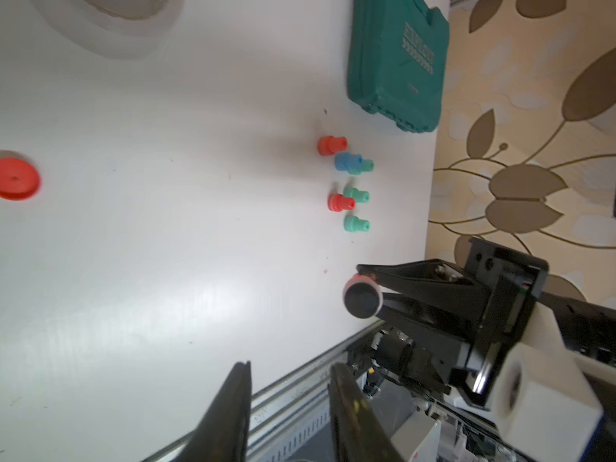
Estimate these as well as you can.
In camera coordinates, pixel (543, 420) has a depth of 110 millimetres.
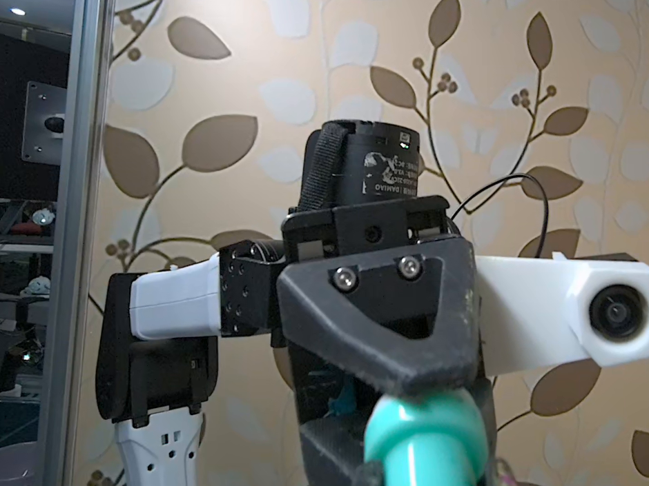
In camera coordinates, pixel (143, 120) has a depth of 729 millimetres.
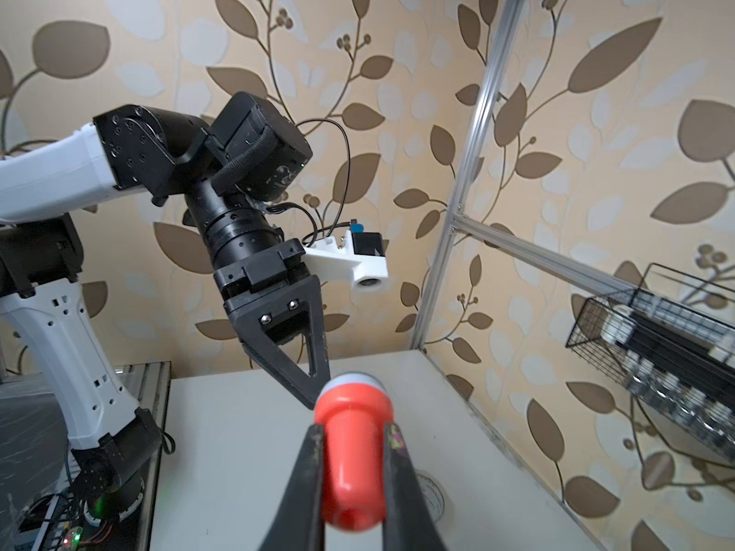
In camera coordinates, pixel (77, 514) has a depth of 418 millimetres.
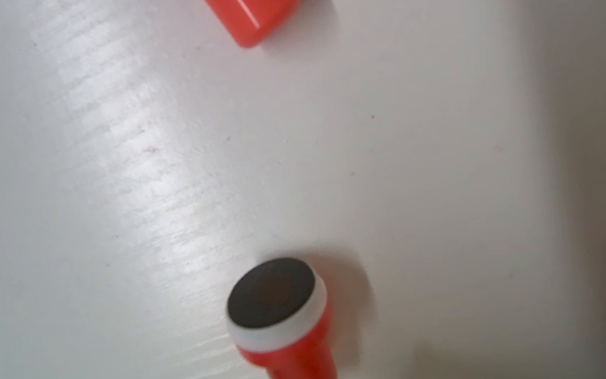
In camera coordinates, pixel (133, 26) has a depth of 96 millimetres.
